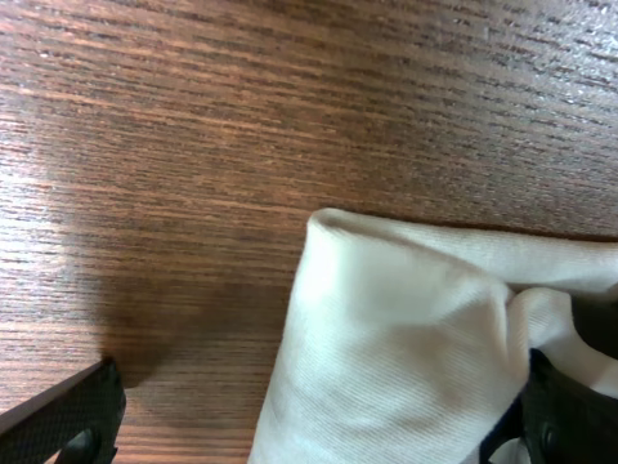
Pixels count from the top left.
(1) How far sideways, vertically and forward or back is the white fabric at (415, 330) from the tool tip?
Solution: right: 1.9 cm, up: 1.9 cm, back: 0.5 cm
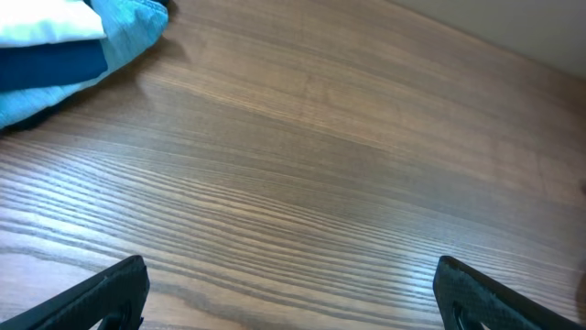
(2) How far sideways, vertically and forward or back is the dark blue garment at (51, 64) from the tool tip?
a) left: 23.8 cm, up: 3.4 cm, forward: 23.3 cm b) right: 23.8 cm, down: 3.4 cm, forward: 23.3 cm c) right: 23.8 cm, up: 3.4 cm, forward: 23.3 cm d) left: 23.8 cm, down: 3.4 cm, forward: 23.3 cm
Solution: a
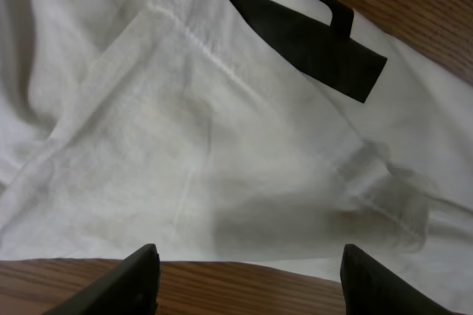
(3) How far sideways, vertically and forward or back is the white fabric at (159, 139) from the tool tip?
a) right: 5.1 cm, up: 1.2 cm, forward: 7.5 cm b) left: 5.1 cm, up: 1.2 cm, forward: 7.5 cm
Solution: b
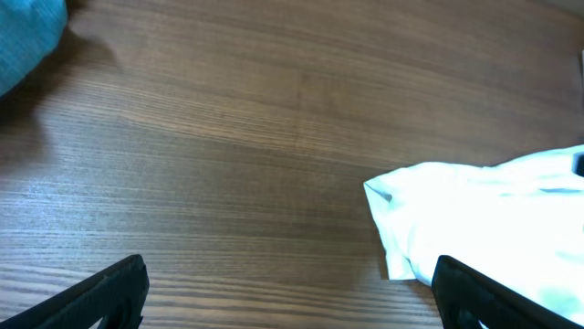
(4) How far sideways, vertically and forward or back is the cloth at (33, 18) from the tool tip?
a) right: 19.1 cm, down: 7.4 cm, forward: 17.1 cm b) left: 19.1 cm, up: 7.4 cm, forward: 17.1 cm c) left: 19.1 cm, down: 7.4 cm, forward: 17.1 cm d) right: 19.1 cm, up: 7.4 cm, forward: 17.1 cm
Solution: b
